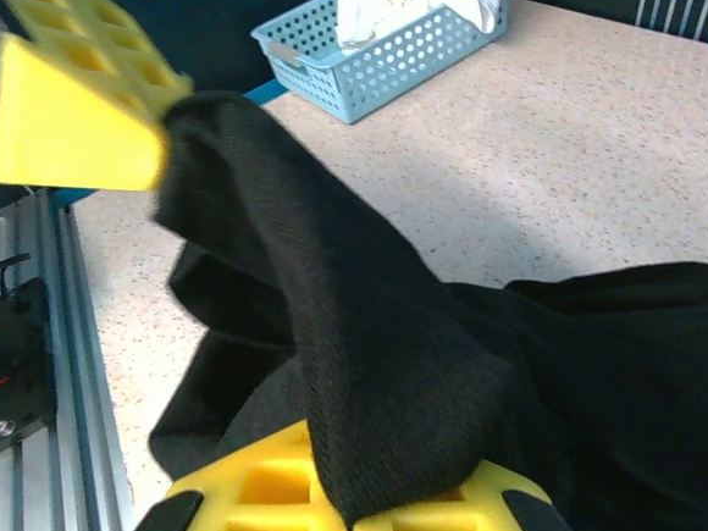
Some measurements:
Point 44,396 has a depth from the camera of 15.6 inches.
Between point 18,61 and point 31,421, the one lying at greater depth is point 31,421.
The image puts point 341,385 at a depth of 2.6 inches.
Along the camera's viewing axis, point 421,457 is 2.5 inches out.
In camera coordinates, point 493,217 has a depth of 16.8 inches.
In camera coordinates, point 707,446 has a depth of 9.1 inches.
